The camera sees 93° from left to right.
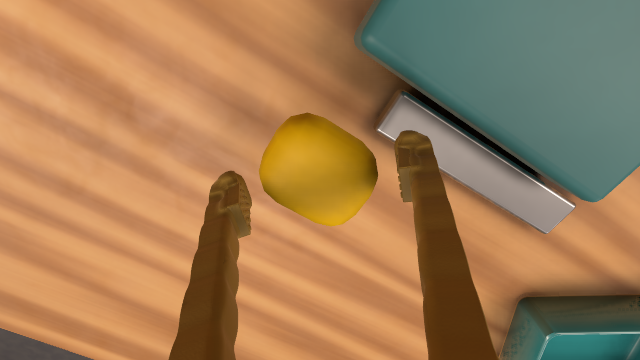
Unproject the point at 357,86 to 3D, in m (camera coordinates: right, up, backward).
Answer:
(0.027, 0.068, -0.221)

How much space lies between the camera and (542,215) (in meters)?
0.25

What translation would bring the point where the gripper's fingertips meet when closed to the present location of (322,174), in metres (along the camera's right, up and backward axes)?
(0.001, -0.002, 0.031)

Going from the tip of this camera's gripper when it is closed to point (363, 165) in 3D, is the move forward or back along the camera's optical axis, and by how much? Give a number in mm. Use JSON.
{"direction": "back", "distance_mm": 26}

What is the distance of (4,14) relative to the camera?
0.20m

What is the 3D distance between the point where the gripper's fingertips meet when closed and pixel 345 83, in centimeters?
8.2

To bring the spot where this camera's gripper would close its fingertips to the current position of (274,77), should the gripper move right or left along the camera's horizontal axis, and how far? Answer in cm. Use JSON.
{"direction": "left", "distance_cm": 3.3}

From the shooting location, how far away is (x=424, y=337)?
33.0 cm

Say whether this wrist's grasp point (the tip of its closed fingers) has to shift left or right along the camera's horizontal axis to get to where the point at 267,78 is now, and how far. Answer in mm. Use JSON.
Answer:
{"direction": "left", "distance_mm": 38}

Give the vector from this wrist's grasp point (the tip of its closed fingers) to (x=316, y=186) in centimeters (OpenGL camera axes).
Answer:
(-0.2, -0.8, 2.8)

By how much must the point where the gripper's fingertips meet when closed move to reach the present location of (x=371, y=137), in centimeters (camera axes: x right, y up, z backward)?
(4.0, 2.8, -6.3)

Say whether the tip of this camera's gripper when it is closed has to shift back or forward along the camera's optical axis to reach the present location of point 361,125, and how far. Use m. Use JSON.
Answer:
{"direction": "forward", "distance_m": 0.059}

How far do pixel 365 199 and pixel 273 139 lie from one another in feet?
0.18

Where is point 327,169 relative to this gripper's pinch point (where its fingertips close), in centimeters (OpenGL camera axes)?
(0.3, 0.0, 3.1)

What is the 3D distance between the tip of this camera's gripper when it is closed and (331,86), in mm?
79

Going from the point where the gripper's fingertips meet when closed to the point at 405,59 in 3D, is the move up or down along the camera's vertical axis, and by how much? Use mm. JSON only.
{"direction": "up", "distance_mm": 61}

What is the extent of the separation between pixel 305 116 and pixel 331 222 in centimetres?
5.6

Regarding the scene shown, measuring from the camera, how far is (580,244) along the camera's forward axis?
0.28 meters

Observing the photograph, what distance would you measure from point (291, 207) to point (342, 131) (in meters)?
0.05

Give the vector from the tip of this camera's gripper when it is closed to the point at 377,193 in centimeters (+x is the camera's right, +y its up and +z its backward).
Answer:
(4.9, -1.6, -8.3)
